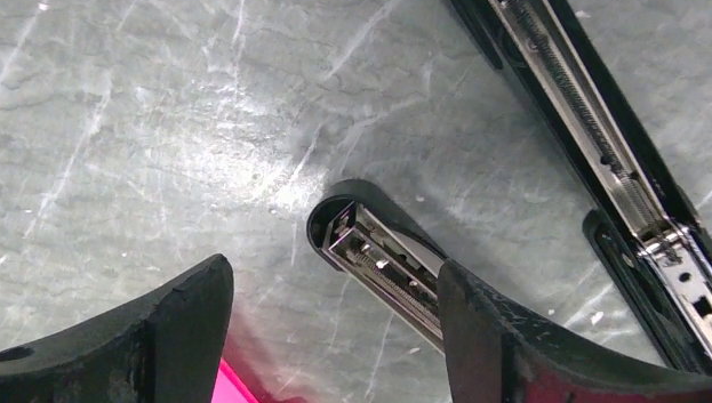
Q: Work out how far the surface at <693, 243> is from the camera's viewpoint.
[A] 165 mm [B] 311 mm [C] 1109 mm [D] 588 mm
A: A
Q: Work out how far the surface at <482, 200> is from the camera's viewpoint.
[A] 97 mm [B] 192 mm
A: B
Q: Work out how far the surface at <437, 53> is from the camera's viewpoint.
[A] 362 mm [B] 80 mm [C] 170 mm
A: C
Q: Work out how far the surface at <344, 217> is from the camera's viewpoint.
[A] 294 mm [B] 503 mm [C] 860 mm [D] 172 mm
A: D
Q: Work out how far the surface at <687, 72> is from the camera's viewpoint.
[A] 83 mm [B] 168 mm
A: B
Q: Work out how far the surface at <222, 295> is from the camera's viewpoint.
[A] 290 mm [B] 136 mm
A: B
